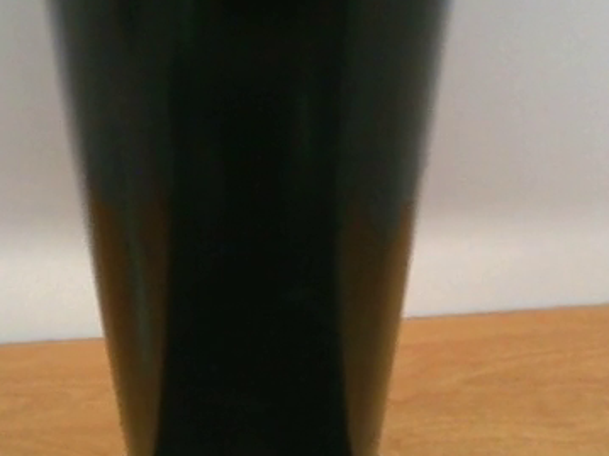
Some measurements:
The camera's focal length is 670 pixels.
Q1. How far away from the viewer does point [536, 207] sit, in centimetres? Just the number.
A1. 51.3

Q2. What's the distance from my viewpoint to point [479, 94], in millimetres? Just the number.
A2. 449

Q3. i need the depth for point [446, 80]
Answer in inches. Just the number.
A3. 17.3

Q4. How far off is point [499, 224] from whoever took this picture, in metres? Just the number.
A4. 0.518

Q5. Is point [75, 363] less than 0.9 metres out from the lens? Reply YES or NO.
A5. YES

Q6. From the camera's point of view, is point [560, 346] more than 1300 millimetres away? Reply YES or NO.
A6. NO

